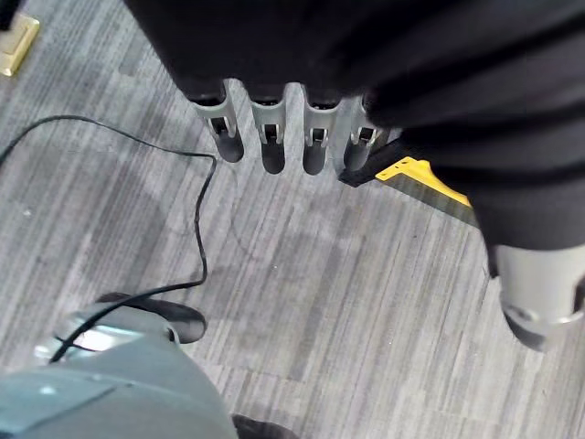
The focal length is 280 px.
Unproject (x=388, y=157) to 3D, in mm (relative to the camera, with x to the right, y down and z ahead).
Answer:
(175, -150, 560)

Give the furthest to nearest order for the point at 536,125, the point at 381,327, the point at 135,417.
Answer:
the point at 381,327, the point at 135,417, the point at 536,125

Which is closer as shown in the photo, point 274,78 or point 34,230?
point 274,78

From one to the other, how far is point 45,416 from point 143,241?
0.460 m

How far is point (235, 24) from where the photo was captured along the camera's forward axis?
6.1 cm

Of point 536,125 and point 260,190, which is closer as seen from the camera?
point 536,125

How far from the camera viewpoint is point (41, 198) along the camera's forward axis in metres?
0.524

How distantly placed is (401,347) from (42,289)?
2.469 ft

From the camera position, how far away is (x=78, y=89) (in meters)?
0.538

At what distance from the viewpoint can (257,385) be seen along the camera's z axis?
61.2 cm

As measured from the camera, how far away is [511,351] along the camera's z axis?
776 millimetres

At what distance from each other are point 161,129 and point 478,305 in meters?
0.860

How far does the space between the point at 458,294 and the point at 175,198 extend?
71.3 cm

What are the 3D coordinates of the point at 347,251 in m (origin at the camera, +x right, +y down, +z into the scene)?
(0.114, 0.038, 0.670)

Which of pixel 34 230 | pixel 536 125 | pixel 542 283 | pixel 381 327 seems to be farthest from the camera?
pixel 381 327

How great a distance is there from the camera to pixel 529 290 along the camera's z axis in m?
0.071

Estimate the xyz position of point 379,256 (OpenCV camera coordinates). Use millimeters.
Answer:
(195, 53, 689)

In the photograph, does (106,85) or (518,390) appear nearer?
(106,85)

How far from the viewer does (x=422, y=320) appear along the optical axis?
70.8 cm

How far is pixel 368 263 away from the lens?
0.681m

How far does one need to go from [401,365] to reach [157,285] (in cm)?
58.1

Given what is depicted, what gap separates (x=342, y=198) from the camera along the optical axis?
670mm

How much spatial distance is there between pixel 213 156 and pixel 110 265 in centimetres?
29.2
